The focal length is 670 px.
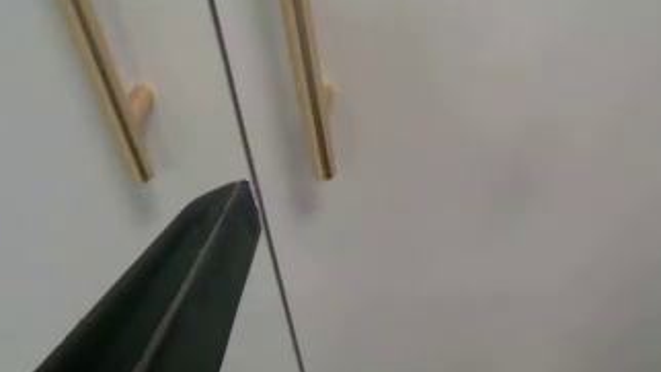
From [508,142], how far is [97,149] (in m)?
0.164

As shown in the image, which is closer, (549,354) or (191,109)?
(191,109)

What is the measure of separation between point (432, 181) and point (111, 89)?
12.7cm

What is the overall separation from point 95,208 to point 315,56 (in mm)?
126

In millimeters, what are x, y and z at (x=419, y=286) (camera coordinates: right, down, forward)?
(44, 49, 326)

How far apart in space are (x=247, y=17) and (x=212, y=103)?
39mm

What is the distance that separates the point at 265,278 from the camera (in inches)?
13.06

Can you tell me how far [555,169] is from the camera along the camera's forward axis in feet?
0.897

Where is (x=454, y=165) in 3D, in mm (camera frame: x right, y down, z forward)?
(52, -9, 277)

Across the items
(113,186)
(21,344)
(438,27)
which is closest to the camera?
(438,27)

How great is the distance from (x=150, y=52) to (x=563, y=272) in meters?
0.204

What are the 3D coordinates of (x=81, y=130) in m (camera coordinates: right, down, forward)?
(-0.094, -0.021, 0.283)

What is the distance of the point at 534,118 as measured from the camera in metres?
0.258

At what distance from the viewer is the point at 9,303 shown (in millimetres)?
353

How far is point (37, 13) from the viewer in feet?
0.830

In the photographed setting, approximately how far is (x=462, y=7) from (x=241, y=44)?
3.13 inches

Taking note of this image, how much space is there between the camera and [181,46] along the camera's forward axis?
25.4 cm

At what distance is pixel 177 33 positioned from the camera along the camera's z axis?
0.825 feet

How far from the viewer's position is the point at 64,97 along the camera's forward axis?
0.898 feet

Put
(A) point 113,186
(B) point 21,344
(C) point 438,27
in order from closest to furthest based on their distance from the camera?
(C) point 438,27
(A) point 113,186
(B) point 21,344

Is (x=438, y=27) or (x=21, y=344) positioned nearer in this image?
(x=438, y=27)

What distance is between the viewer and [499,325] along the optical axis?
341 mm

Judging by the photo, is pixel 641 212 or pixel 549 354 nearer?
pixel 641 212
